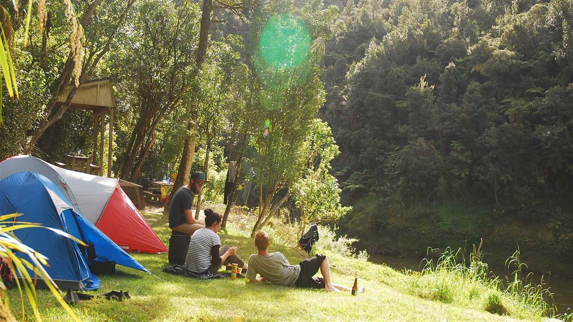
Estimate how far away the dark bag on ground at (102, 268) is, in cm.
562.5
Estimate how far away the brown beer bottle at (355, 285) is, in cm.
613.9
